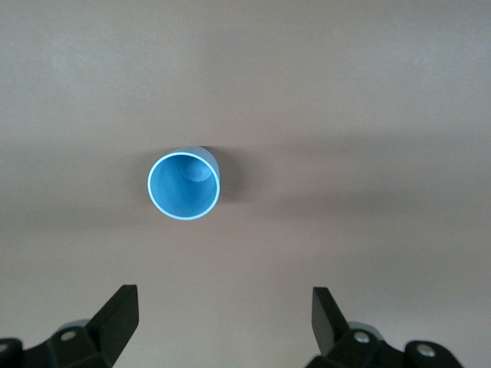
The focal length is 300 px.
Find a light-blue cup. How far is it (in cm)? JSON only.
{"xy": [185, 176], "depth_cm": 42.7}
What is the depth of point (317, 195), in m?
0.44
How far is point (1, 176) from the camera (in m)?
0.42
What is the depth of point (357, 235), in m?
0.46
